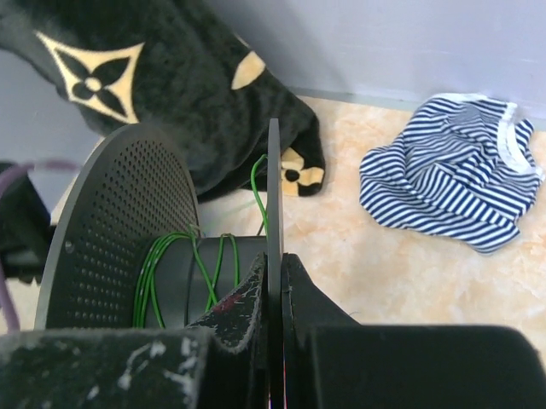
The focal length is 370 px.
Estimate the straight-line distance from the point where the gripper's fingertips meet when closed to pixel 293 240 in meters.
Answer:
0.431

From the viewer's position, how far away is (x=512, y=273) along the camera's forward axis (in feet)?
1.464

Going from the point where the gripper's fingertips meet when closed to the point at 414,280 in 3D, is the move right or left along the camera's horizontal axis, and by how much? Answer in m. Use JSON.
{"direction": "right", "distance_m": 0.187}

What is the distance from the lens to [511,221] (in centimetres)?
44.2

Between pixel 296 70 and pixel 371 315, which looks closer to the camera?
pixel 371 315

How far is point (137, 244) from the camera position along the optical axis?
16.2 cm

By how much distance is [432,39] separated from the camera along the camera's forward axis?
1.668 feet

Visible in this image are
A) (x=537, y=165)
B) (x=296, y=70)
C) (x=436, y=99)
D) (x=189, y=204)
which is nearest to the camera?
(x=189, y=204)

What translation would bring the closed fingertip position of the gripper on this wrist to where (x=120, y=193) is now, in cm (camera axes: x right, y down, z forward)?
(-6.4, -2.6, 0.1)

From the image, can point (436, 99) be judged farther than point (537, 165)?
Yes

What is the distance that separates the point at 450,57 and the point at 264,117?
0.288m

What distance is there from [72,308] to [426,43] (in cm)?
55.9

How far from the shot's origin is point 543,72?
471 mm

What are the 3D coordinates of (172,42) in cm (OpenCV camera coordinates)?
(-13.0, -21.2, 48.7)

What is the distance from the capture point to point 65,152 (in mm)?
865

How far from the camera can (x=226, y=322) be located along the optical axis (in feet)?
0.258

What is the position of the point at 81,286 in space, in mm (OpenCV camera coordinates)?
(-65, 28, 127)

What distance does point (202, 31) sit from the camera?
0.512 meters

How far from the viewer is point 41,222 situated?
1.157 feet

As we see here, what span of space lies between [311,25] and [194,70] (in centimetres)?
21.6

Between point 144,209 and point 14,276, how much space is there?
0.950 ft

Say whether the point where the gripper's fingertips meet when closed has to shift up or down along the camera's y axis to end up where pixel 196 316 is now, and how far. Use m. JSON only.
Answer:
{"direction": "down", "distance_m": 0.025}

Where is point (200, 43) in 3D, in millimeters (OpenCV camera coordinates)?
(-99, -223, 514)

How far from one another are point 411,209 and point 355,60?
0.282 meters

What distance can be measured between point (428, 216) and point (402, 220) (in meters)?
0.035

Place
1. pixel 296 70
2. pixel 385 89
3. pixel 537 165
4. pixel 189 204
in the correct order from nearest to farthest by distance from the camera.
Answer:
pixel 189 204 < pixel 537 165 < pixel 385 89 < pixel 296 70
